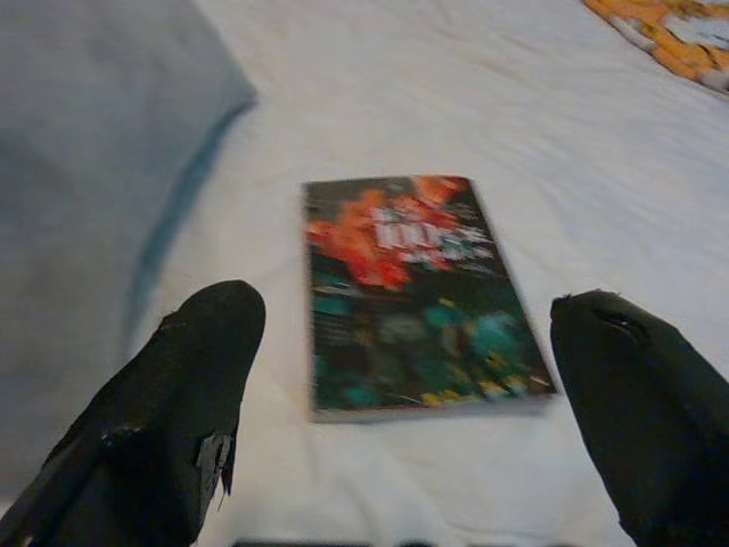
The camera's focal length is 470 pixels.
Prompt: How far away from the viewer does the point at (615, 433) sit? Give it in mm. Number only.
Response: 77

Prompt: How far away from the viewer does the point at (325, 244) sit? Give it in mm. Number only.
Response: 322

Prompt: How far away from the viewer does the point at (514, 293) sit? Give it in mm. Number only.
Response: 310

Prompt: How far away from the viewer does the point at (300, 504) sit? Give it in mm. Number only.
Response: 225

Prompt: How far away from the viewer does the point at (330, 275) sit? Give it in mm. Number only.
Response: 304

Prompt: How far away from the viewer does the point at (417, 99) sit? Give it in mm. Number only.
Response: 496

